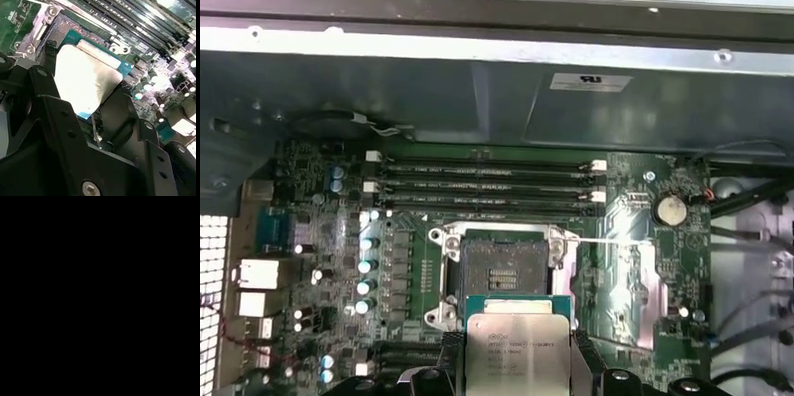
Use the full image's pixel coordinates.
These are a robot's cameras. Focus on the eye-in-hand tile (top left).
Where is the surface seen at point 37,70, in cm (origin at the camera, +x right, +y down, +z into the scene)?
(-2.8, -1.2, 10.6)

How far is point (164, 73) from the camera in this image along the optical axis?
0.265 metres

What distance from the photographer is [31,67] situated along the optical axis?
0.349ft

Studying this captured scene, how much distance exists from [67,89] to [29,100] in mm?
52

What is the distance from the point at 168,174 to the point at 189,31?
0.161 meters

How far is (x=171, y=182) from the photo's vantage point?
0.087 metres

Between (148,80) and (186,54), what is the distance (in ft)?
0.147

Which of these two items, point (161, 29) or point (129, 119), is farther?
point (161, 29)

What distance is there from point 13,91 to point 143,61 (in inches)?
6.85

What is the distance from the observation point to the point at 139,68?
0.257 m

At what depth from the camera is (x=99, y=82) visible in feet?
0.491

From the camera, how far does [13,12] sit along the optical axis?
21.5cm

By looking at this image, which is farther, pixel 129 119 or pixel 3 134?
pixel 3 134

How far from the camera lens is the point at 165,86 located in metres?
0.275

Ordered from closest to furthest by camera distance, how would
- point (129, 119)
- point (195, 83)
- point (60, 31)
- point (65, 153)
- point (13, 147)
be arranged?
point (65, 153)
point (13, 147)
point (129, 119)
point (60, 31)
point (195, 83)

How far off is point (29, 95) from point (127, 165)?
0.048 meters

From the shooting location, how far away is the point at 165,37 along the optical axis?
0.238 m

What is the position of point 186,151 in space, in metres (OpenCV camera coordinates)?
(0.041, 0.025, 0.118)

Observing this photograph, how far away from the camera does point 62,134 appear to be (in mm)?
74

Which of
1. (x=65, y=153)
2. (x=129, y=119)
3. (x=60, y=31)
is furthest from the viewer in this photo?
(x=60, y=31)

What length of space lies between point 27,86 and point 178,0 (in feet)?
0.575

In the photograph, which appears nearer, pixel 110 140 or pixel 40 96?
pixel 40 96

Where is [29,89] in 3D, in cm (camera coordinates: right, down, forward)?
(-2.9, -0.4, 9.9)
